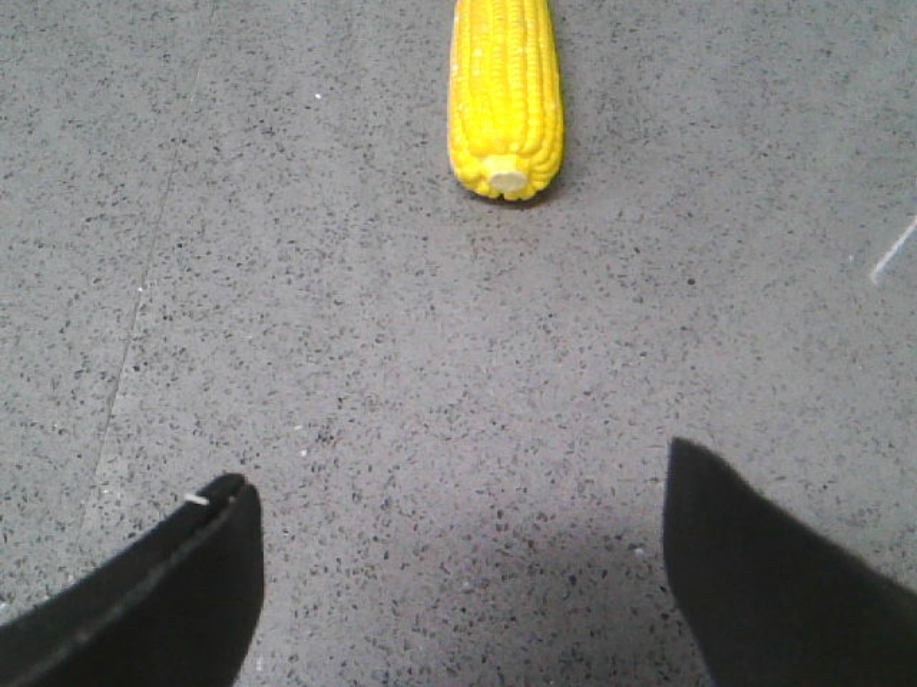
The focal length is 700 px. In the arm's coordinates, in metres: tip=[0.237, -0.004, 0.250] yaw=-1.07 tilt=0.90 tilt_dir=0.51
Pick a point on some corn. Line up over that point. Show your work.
Corn: at (505, 75)
Going straight down, the gripper lands at: (479, 641)
Error right in the image ≈ 0.019 m
Error up in the image ≈ 0.220 m
Image right, in the arm's axes = (cos(yaw), sin(yaw)) = (cos(-1.07), sin(-1.07)) = (0.480, -0.877)
Image up, in the arm's axes = (-sin(yaw), cos(yaw)) = (0.877, 0.480)
Move = error right × image right + error up × image up = 0.019 × (0.480, -0.877) + 0.220 × (0.877, 0.480) = (0.202, 0.089) m
Target = tip + move = (0.237, -0.004) + (0.202, 0.089) = (0.439, 0.085) m
Length of the move = √(0.202² + 0.089²) = 0.221 m
Already lined up (within 0.02 m)? 0.221 ≥ 0.02, so no
